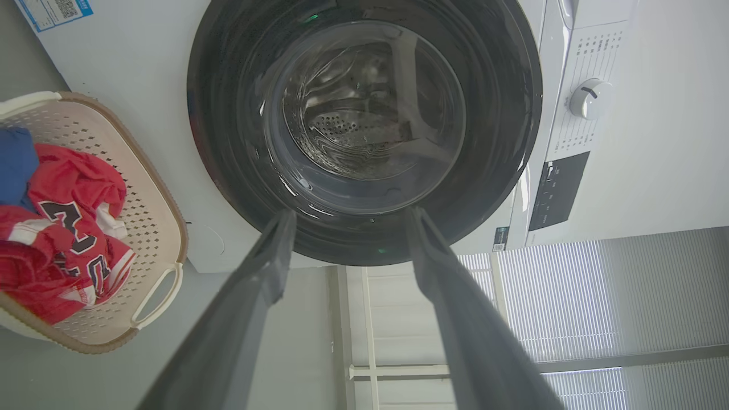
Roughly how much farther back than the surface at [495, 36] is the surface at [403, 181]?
17.3 cm

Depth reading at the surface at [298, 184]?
50.6 cm

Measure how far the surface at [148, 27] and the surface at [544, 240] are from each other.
76.7 cm

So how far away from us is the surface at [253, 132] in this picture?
42.6 cm

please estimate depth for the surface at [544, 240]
56.9 cm

